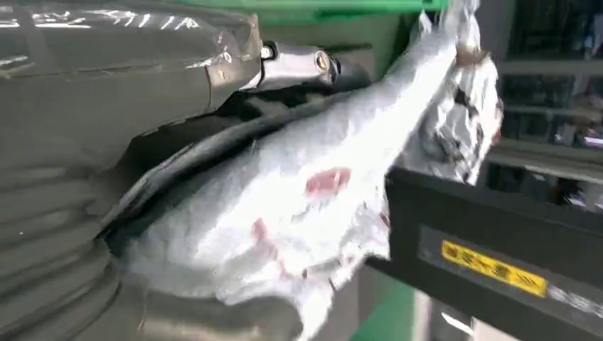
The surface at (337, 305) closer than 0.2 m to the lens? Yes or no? No.
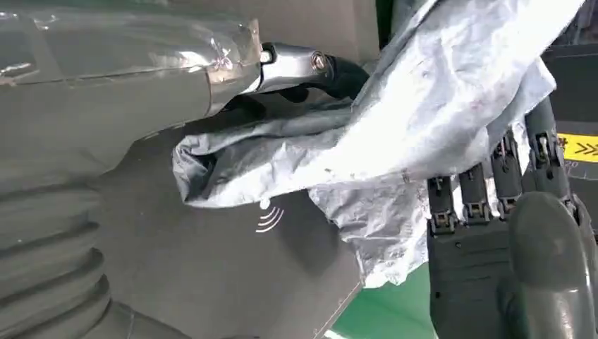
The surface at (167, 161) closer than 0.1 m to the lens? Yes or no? No.
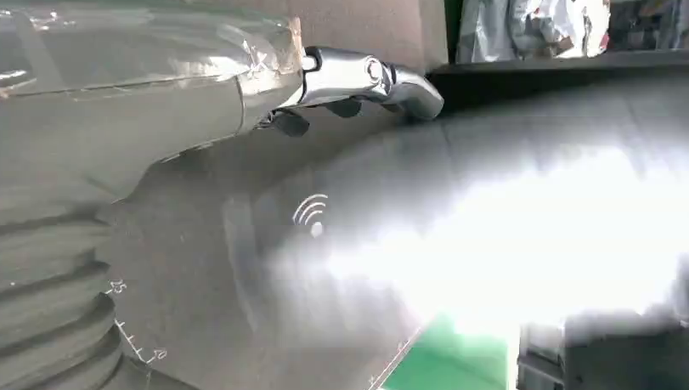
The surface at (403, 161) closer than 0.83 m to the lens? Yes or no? Yes.
